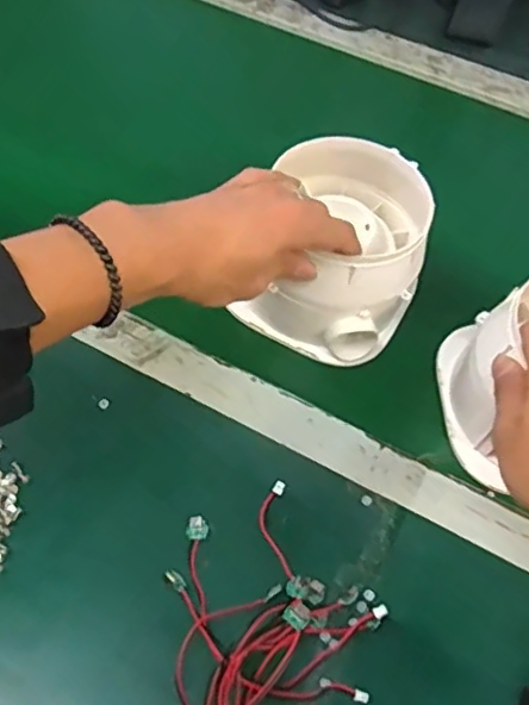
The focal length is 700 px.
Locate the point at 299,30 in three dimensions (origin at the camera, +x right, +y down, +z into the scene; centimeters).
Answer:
(3.3, -33.0, 73.7)

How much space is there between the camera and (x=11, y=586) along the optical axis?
0.408 m

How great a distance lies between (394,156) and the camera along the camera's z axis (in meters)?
0.517

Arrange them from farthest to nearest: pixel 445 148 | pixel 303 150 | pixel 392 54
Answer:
pixel 445 148, pixel 392 54, pixel 303 150

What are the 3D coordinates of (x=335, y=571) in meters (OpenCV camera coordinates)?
(0.042, 0.135, 0.440)

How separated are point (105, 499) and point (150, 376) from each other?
0.312 feet

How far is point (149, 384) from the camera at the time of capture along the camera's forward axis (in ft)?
1.623

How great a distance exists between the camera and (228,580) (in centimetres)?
42.8

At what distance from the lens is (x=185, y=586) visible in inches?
16.33

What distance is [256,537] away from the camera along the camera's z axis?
444mm

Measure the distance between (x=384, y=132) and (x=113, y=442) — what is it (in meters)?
0.543

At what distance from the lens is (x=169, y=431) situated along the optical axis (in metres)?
0.477

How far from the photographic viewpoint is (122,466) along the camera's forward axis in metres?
0.462

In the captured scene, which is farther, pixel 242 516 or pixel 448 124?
pixel 448 124

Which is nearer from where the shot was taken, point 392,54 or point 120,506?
point 120,506

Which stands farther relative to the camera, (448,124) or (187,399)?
(448,124)

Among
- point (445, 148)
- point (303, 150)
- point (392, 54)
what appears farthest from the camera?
point (445, 148)

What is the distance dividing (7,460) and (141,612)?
0.439 feet

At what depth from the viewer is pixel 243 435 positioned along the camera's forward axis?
0.477m

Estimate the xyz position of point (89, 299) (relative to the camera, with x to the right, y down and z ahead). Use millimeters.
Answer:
(-87, -26, 340)

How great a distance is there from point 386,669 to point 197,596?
0.375ft

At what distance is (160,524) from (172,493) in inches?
0.88

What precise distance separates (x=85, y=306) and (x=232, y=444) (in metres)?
0.170
